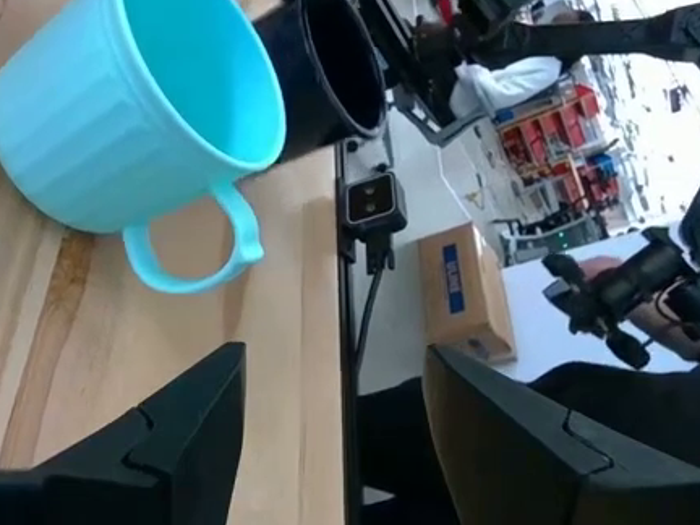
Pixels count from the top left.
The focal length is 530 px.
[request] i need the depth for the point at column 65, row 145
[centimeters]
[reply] 17.6 centimeters
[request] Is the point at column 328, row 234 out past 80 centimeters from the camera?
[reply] nope
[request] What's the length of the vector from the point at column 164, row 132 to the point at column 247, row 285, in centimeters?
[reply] 16.9 centimeters
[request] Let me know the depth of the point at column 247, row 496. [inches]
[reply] 10.5 inches
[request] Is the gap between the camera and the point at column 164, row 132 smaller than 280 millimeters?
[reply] yep
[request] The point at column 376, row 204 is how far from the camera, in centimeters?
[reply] 45.6 centimeters
